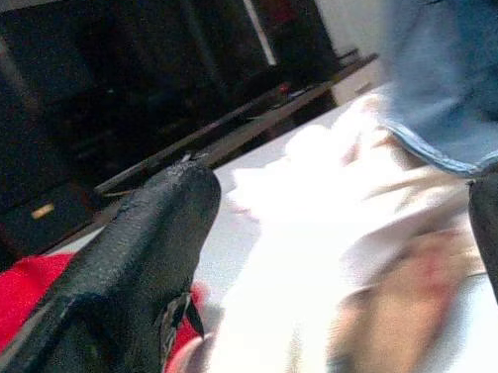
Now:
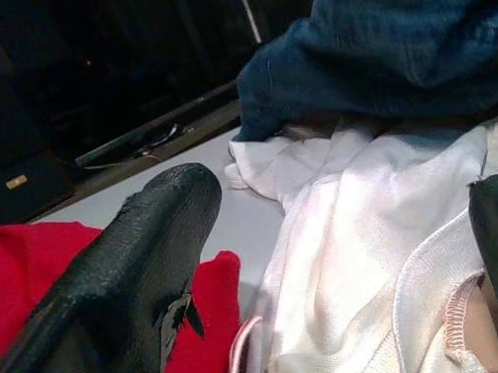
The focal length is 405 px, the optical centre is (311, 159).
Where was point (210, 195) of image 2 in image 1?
on the gripper
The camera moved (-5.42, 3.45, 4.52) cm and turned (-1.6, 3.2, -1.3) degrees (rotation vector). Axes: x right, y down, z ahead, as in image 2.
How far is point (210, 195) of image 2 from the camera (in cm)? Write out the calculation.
In image 1: it moves with the camera, so can't triangulate
Estimated depth ≈ 10.0 cm
